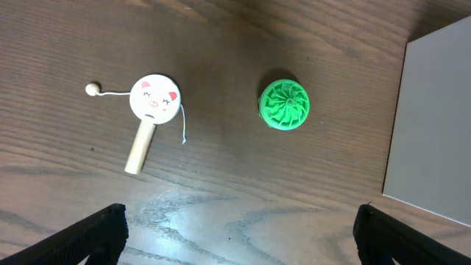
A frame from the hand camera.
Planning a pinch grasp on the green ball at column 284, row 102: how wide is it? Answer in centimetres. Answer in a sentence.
A gripper closing on the green ball at column 284, row 102 needs an opening of about 5.2 cm.
